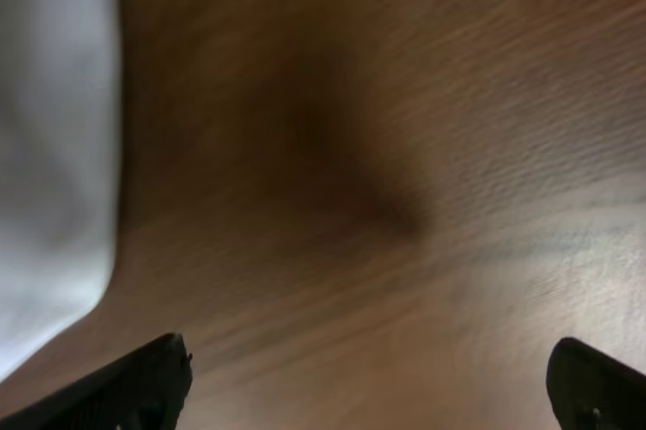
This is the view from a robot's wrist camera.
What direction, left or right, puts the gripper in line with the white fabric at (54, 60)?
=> Left.
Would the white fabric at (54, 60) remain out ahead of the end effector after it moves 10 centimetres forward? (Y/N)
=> N.
